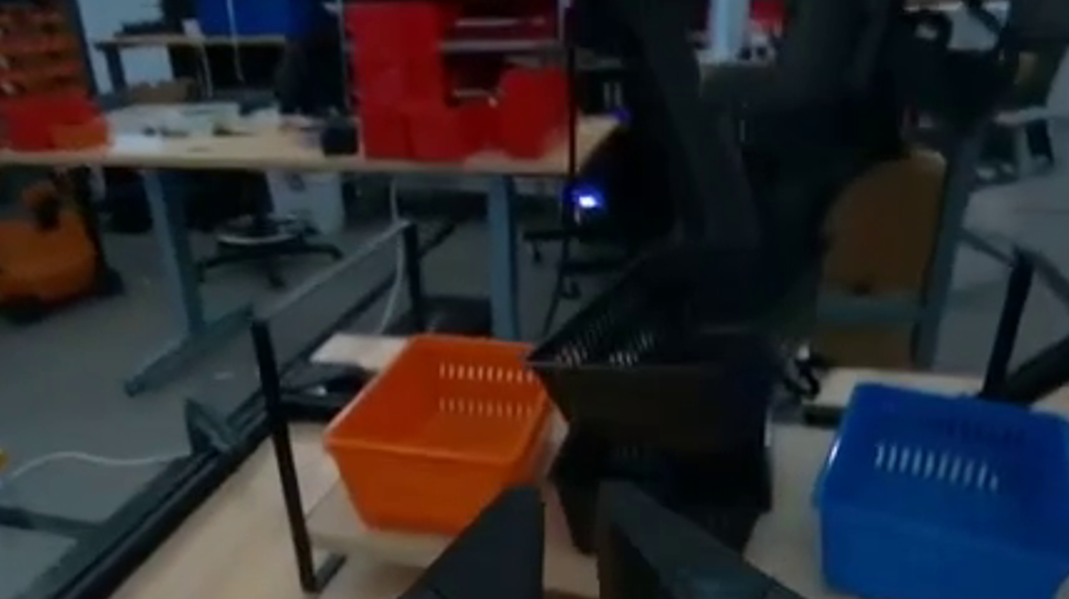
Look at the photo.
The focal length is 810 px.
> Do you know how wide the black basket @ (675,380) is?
124mm
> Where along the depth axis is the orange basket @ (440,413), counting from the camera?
574mm
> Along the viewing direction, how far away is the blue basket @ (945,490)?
489mm
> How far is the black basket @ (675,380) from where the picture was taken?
376mm
